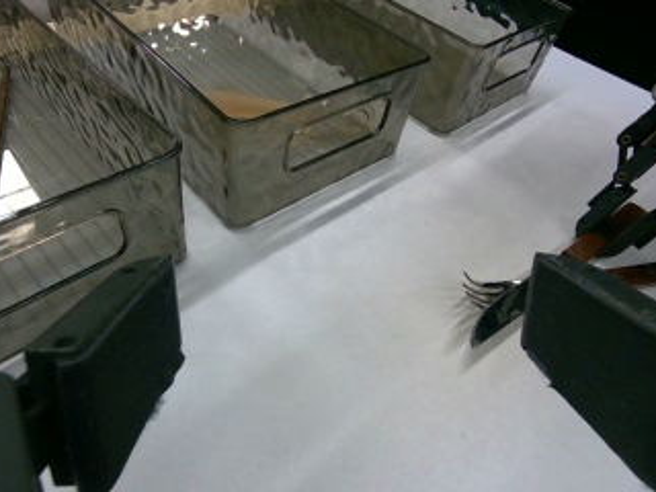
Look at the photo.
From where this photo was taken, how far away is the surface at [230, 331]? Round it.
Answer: The surface at [230, 331] appears at a camera distance of 0.22 m.
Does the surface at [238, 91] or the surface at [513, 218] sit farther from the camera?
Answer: Of the pair the surface at [238, 91] and the surface at [513, 218], the one farther out is the surface at [238, 91].
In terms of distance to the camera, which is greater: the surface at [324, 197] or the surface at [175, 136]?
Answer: Out of the surface at [324, 197] and the surface at [175, 136], the one further from the camera is the surface at [324, 197].
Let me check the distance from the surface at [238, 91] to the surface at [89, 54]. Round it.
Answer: A string stretched from the surface at [238, 91] to the surface at [89, 54] would measure 0.11 m.
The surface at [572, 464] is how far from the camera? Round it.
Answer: The distance between the lens and the surface at [572, 464] is 0.20 m.
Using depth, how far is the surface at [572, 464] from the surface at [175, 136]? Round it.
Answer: Going straight from the surface at [572, 464] to the surface at [175, 136] covers 0.23 m.
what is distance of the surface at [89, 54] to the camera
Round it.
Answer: The distance between the lens and the surface at [89, 54] is 0.31 m.
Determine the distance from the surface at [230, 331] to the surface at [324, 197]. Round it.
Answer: The distance separating the surface at [230, 331] and the surface at [324, 197] is roughly 0.12 m.
